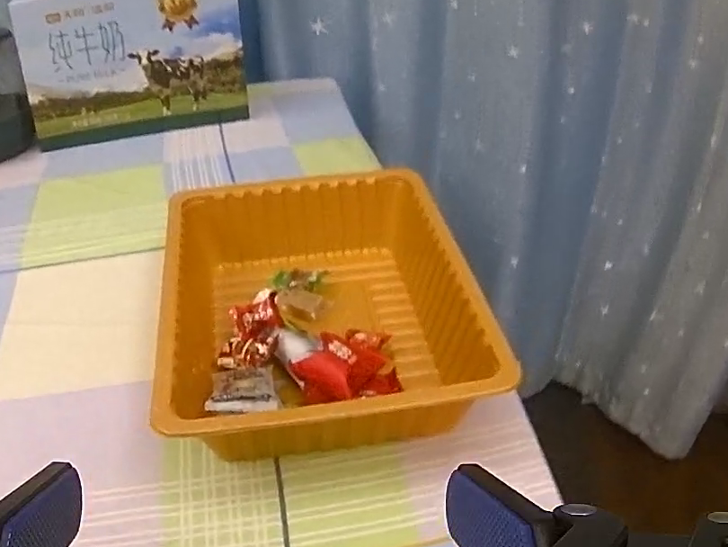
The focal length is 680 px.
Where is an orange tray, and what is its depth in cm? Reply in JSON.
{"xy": [378, 236], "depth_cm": 58.9}
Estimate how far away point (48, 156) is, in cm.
80.9
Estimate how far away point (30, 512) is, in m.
0.100
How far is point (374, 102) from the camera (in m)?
0.990
